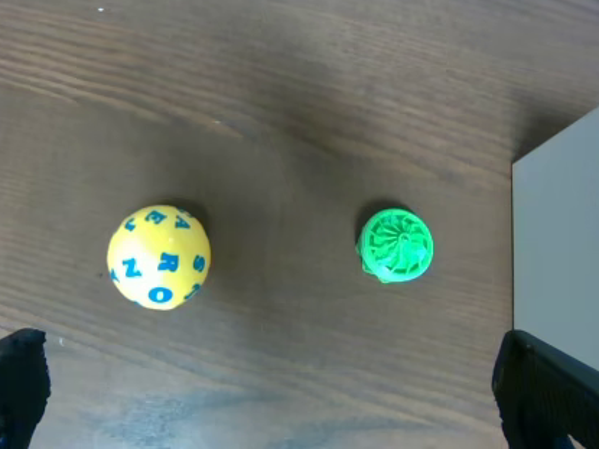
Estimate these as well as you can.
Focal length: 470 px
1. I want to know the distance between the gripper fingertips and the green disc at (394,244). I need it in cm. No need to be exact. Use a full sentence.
The green disc at (394,244) sits 25 cm from the gripper's fingertips.
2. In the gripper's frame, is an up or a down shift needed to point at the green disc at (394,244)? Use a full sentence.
To aim directly at the green disc at (394,244), the end effector must shift, in its own frame, down.
